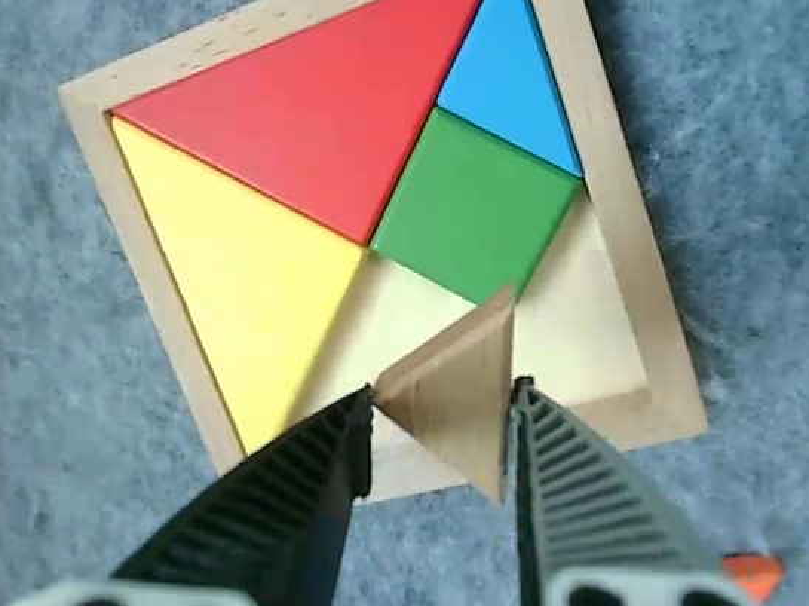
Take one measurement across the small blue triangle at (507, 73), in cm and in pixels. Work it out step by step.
Actual size ≈ 2.3 cm
Edge pixels: (440, 94), (548, 61)
Size in pixels = sqrt((548 - 440)^2 + (94 - 61)^2) = 113 px
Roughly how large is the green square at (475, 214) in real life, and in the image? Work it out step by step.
Actual size ≈ 3.4 cm
Edge pixels: (402, 177), (543, 249)
Size in pixels = sqrt((543 - 402)^2 + (249 - 177)^2) = 158 px
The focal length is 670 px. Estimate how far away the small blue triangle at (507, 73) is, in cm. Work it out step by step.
Depth = focal length * actual size / size in pixels = 670 * 2.3 / 113 = 13.6 cm
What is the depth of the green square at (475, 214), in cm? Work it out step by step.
Depth = focal length * actual size / size in pixels = 670 * 3.4 / 158 = 14.4 cm
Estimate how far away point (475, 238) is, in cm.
14.7
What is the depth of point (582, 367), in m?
0.160
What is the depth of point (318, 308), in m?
0.161
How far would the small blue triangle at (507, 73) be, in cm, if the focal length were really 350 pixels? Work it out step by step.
Depth = focal length * actual size / size in pixels = 350 * 2.3 / 113 = 7.1 cm
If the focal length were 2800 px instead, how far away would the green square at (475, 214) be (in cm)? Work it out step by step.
Depth = focal length * actual size / size in pixels = 2800 * 3.4 / 158 = 60.3 cm
